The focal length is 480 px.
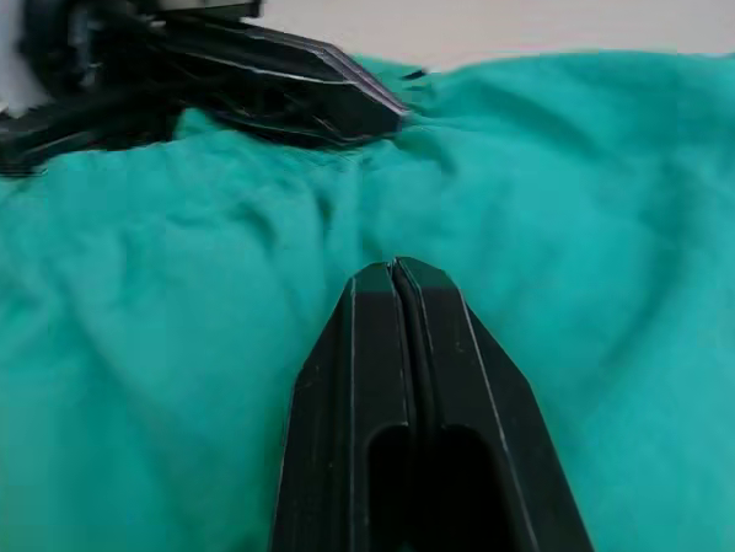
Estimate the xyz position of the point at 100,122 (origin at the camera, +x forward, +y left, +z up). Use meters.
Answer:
(0.127, 0.071, 0.041)

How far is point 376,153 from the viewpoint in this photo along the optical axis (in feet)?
0.418

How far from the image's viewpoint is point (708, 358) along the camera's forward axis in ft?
0.268

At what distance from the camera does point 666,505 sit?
0.069m

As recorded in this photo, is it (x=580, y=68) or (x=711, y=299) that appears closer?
(x=711, y=299)

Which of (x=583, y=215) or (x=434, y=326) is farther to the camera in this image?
(x=583, y=215)

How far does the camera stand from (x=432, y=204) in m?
0.109

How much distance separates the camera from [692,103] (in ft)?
0.370

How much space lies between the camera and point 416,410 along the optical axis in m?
0.060

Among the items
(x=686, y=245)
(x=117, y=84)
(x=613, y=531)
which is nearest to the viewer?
(x=613, y=531)

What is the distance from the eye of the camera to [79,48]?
12.8cm

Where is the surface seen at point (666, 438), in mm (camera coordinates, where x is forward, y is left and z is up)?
(74, -45, -24)

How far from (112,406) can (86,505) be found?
1.5 centimetres

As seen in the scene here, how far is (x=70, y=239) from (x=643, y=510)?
0.118 meters

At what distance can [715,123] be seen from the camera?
0.360 feet

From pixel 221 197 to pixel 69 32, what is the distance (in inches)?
2.53

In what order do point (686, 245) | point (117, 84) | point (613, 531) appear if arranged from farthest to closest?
point (117, 84) > point (686, 245) > point (613, 531)

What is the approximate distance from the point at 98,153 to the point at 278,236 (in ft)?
0.174

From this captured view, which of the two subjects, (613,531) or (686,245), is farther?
(686,245)

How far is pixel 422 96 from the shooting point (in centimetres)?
13.9

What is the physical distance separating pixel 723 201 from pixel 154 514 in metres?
0.121

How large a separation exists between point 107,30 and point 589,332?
13.8cm

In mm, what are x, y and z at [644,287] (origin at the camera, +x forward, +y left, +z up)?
(91, -52, -2)
